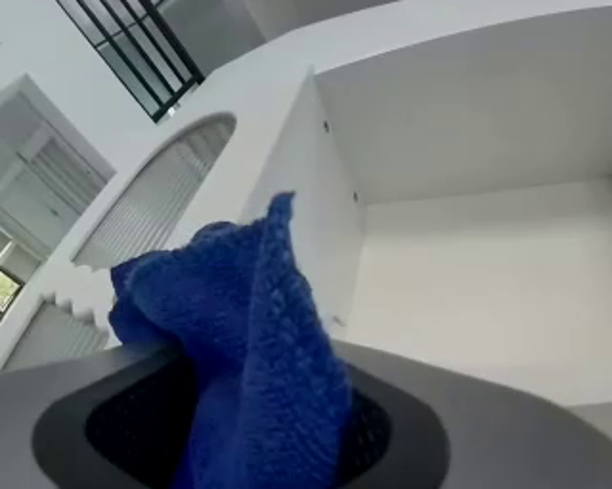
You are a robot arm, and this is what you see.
Prompt: how far away is the spot at (502,209) from the camera in this shot
[A] 5 inches
[B] 3 inches
[C] 9 inches
[D] 15 inches
Response: [D] 15 inches

Prompt: What's the z-distance of the spot at (131,62) from the camera?
[A] 37 inches
[B] 23 inches
[C] 15 inches
[D] 59 inches
Response: [D] 59 inches

Prompt: Quick check: how far is the spot at (486,56) from the spot at (502,209)?
[A] 15 inches
[B] 8 inches
Response: [B] 8 inches

Prompt: Depth reading at the spot at (320,224)?
[A] 3 inches
[B] 6 inches
[C] 2 inches
[D] 12 inches
Response: [D] 12 inches

Prompt: Tell me which of the spot at (0,268) and the spot at (402,191) is more distant from the lens.
[A] the spot at (402,191)
[B] the spot at (0,268)
Response: [B] the spot at (0,268)

